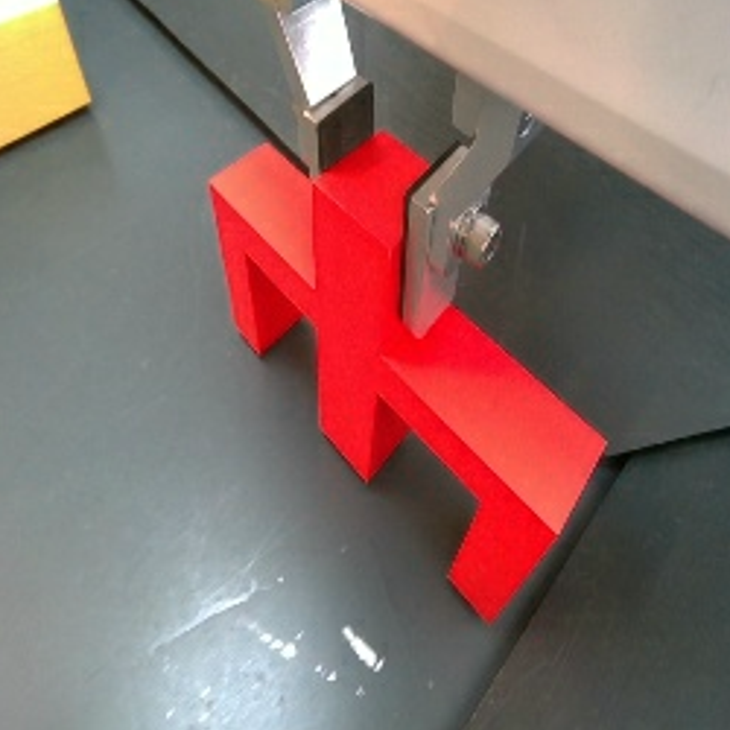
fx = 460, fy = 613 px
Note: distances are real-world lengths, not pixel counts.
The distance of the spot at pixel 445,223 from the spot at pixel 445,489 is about 12 cm.
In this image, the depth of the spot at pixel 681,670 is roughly 14 cm.
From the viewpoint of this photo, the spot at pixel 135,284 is 24 cm away.
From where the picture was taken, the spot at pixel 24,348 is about 22 cm away.
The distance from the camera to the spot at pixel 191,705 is 16 cm.
